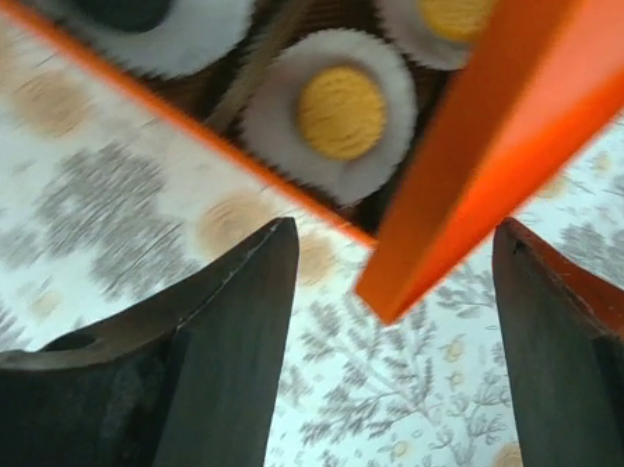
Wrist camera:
Question: Which way do you tap the pleated white paper liner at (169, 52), right or left in this view, to open the gap between it and the yellow cookie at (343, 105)?
A) right
B) left
Answer: B

Question: The gripper is over the yellow cookie and must go to the pleated white paper liner. Which way across the image should it move, left or right?
A) left
B) right
Answer: A

